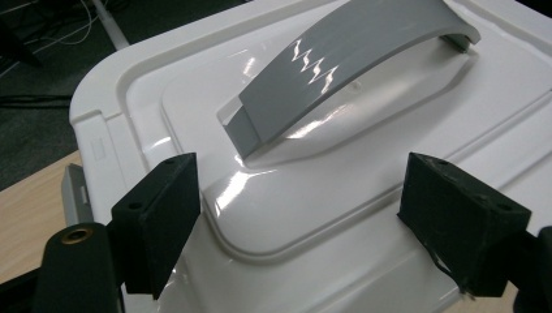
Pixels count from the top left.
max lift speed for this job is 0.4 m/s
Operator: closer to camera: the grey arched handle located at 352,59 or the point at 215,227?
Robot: grey arched handle located at 352,59
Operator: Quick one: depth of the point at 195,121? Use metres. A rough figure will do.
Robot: 0.18
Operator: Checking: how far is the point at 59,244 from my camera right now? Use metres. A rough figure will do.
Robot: 0.06
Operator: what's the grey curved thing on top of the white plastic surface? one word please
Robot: handle
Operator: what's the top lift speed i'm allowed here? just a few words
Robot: 0.4 m/s
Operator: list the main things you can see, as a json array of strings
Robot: ["white plastic lid", "grey handle", "black gripper fingers", "wooden surface", "dark floor", "cables"]
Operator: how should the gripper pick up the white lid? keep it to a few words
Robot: grip the handle and lift straight up
